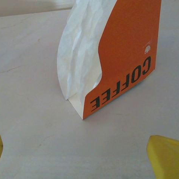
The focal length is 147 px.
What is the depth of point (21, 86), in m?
0.230
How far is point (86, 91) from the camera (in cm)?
15.4
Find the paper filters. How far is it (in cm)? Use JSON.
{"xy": [78, 48], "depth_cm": 14.9}
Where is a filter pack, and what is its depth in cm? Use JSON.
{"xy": [125, 56], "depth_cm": 15.0}
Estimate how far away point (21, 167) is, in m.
0.154
